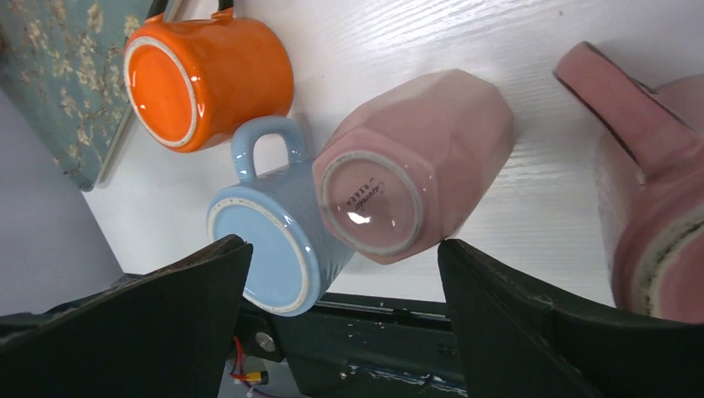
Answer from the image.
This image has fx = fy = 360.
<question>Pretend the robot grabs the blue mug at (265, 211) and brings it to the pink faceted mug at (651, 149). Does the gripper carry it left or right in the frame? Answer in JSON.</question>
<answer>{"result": "right"}</answer>
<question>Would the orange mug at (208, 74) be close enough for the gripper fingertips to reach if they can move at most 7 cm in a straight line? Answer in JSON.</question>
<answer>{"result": false}</answer>
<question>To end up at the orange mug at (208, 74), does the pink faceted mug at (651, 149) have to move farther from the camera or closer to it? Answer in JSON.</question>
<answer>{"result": "farther"}</answer>
